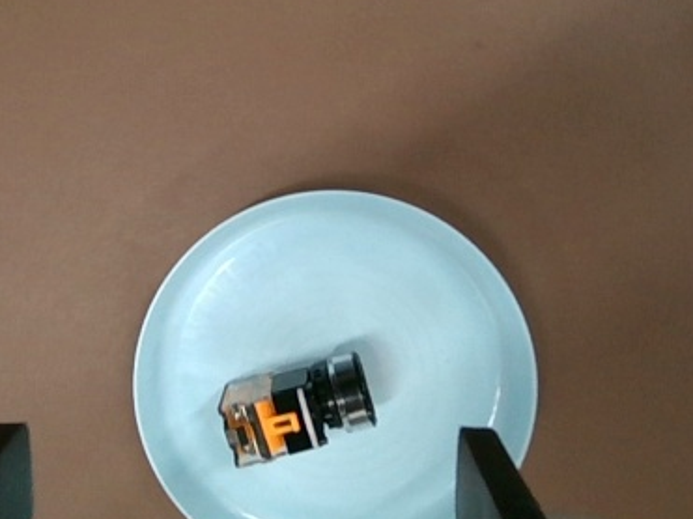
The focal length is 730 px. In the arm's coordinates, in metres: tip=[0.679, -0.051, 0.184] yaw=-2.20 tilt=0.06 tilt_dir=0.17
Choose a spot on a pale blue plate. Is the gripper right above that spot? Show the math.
Pale blue plate: pixel (311, 277)
Going straight down, the gripper lands at: (286, 308)
Offset right in the image ≈ 0.012 m
Offset up in the image ≈ 0.015 m
Image right, in the arm's axes = (cos(yaw), sin(yaw)) = (cos(-2.20), sin(-2.20)) = (-0.589, -0.808)
Image up, in the arm's axes = (-sin(yaw), cos(yaw)) = (0.808, -0.589)
Move = offset right * image right + offset up * image up = 0.012 * (-0.589, -0.808) + 0.015 * (0.808, -0.589) = (0.005, -0.019) m
New position = tip + move = (0.679, -0.051) + (0.005, -0.019) = (0.684, -0.070) m
Length of the move = sqrt(0.005^2 + (-0.019)^2) = 0.01965 m
Lined up (within 0.02 m)? 0.01965 < 0.02, so yes
